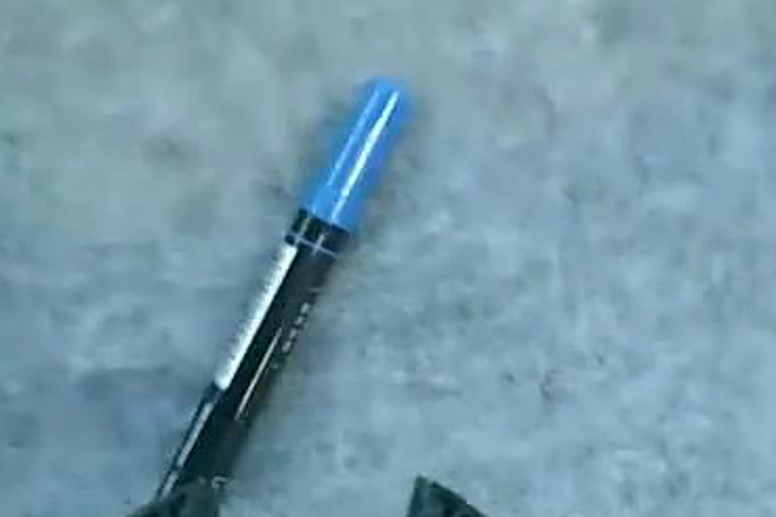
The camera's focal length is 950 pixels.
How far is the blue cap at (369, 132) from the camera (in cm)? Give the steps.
Actual size ≈ 2.6 cm
Edges: (326, 219), (395, 81)
Apparent size = √((395 − 326)² + (219 − 81)²) = 154 px
Distance from the camera = focal length × actual size / apparent size = 950 × 2.6 / 154 = 16.0 cm
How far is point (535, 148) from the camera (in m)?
0.164
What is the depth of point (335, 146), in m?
0.167
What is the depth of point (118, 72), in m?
0.183
